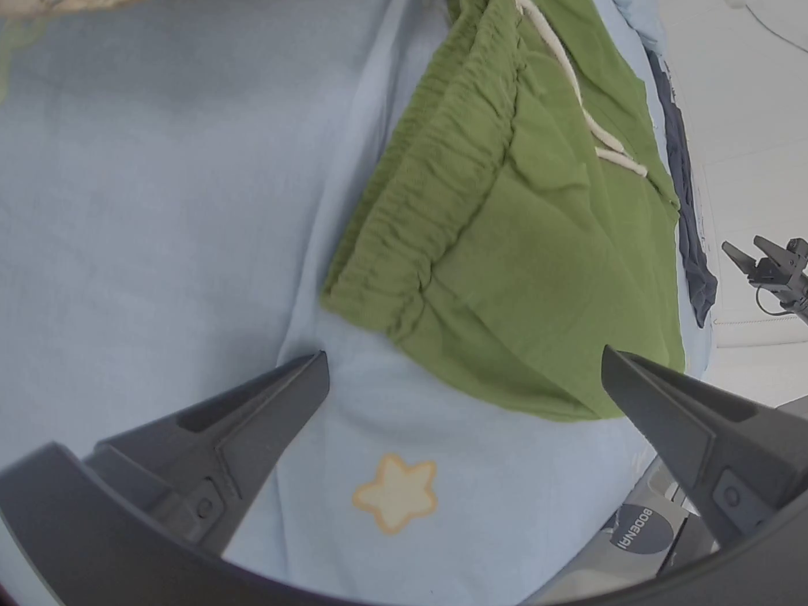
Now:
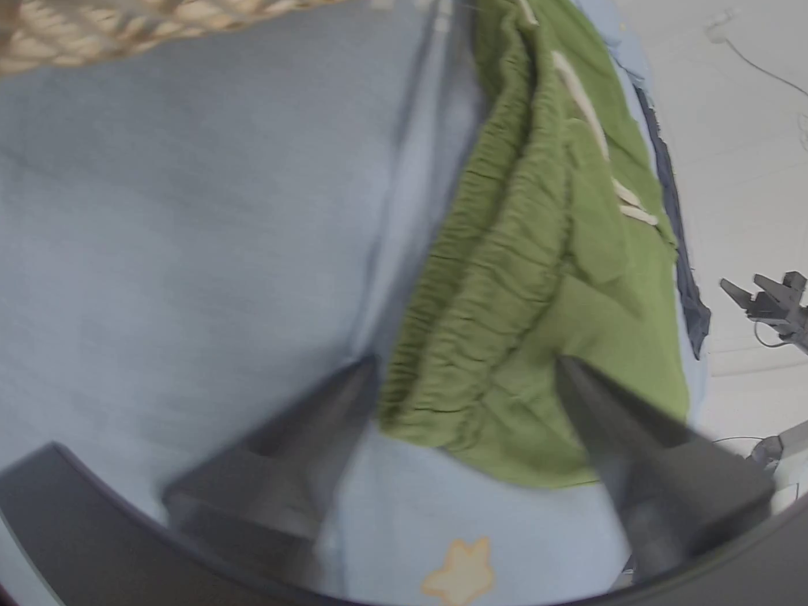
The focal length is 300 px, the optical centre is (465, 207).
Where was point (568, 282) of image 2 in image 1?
[503, 181]
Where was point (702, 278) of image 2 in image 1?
[710, 247]
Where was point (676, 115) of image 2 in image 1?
[692, 80]
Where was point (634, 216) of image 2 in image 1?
[618, 163]
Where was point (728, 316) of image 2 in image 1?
[734, 285]
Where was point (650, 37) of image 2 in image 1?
[667, 0]
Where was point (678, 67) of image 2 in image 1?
[695, 32]
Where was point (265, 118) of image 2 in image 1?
[245, 51]
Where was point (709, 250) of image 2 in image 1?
[720, 219]
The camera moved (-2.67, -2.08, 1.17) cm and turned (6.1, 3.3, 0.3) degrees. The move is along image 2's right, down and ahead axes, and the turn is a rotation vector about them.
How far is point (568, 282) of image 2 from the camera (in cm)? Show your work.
Same point in image 1: (503, 181)
Lens distortion: small
Corrected for the turn = (503, 181) rotated by (-6.1, -3.3, -0.3) degrees = (485, 213)
Disparity in x = 485 − 568 = -83 px
Pixels from centre = 485 − 465 = 20 px
Depth = (focal length × move right − pixels from centre × move ahead) ÷ disparity = (300 × (-2.67) − 20 × 1.17) ÷ (-83) = (-801 − 23.4) ÷ (-83) = -824.4 ÷ (-83) = 9.9 cm
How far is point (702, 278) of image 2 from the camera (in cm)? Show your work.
Same point in image 1: (710, 247)
Lens distortion: too large to triangulate
Estimated depth ≈ 82.3 cm
